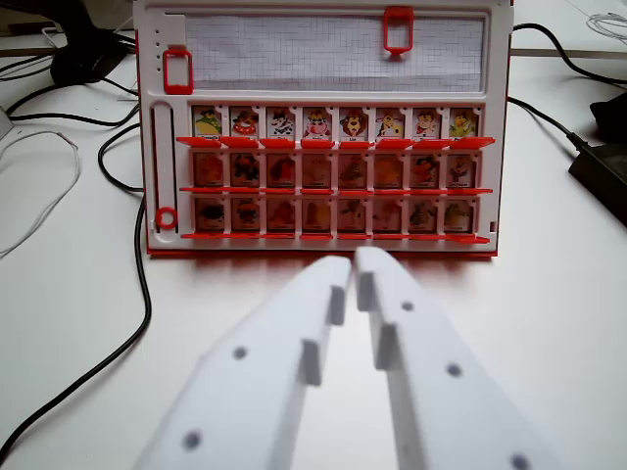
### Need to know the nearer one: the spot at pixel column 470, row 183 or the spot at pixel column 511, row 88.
The spot at pixel column 470, row 183.

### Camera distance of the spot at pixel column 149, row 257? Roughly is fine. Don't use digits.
Thirty-one centimetres.

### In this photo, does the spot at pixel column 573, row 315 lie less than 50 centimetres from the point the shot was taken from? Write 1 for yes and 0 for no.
1

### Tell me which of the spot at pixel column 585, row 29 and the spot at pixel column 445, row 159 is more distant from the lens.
The spot at pixel column 585, row 29.

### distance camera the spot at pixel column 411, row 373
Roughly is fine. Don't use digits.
Six centimetres.

